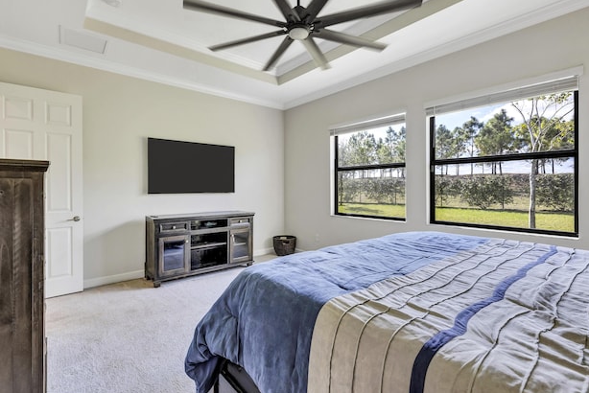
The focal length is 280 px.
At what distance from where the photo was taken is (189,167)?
420 cm

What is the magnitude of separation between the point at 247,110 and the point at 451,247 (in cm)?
398

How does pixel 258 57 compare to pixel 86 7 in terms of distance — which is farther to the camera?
pixel 258 57

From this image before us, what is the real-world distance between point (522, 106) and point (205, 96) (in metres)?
4.03

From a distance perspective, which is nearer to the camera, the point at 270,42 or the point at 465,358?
the point at 465,358

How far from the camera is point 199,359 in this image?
1.47 m

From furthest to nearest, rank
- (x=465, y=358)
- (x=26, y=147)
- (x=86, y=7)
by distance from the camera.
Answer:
(x=26, y=147) > (x=86, y=7) > (x=465, y=358)

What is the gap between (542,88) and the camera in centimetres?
265

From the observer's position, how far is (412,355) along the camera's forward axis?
740mm

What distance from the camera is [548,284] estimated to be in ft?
3.88

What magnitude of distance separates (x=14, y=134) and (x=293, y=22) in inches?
122

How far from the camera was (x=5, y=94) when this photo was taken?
2876 millimetres

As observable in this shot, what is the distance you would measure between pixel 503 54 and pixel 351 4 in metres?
1.59

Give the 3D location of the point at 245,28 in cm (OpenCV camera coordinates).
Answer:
(-57, -193, 324)

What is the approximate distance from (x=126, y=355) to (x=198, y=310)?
817 millimetres

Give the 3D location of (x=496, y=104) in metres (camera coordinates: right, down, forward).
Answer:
(2.11, -0.96, 2.99)

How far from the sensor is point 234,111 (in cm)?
474

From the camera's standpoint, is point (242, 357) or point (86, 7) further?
point (86, 7)

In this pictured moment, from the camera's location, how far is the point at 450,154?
11.0ft

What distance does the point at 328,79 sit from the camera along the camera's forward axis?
13.6 feet

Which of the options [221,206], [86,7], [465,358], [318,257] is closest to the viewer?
[465,358]

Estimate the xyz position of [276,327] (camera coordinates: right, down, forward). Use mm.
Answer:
(-70, 509, 1110)

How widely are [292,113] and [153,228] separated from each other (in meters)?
3.14
